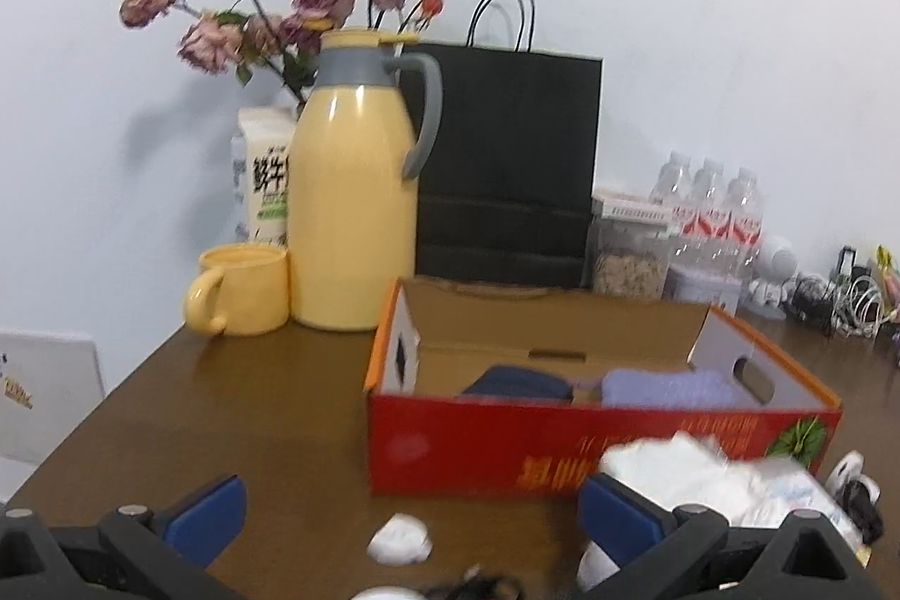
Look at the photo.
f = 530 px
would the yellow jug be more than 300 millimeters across No
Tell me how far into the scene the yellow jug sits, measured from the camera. Around 478 millimeters
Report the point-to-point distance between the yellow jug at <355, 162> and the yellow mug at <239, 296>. Around 175 millimeters
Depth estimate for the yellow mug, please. Around 502 millimeters
